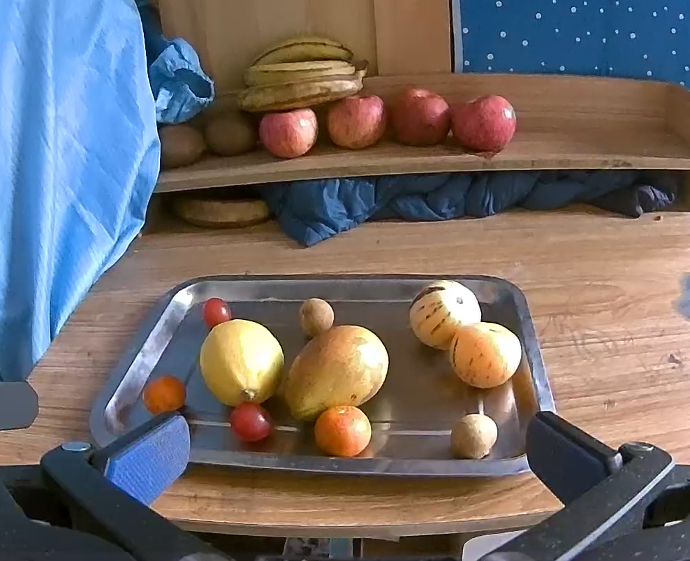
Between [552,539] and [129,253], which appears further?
[129,253]

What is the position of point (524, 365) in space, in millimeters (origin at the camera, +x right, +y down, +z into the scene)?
(121, 57, 334)

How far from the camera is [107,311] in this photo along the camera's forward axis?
1.481 feet

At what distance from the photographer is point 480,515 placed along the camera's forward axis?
25.3 cm

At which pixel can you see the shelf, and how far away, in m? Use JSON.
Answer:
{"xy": [595, 151], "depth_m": 0.516}

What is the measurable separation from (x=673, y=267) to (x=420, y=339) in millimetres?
279

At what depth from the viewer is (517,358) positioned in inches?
12.54

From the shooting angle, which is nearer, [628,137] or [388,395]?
[388,395]

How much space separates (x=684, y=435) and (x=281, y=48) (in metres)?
0.541

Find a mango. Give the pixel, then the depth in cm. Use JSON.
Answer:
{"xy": [338, 371], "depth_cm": 30.5}

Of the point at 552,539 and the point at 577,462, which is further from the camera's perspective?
the point at 577,462

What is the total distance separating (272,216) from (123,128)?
0.636ft

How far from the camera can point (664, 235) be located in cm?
48.4

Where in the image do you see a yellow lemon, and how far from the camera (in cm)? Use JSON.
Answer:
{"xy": [241, 360], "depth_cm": 31.1}

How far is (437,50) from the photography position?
563 millimetres

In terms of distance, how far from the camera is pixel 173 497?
277 mm

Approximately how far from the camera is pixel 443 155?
0.529 metres

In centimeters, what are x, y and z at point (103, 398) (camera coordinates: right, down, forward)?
(-17.0, 8.2, 33.3)

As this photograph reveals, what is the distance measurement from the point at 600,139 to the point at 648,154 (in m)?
0.062

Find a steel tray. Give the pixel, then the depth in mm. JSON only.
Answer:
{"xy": [135, 360], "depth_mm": 368}

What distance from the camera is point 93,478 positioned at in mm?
75
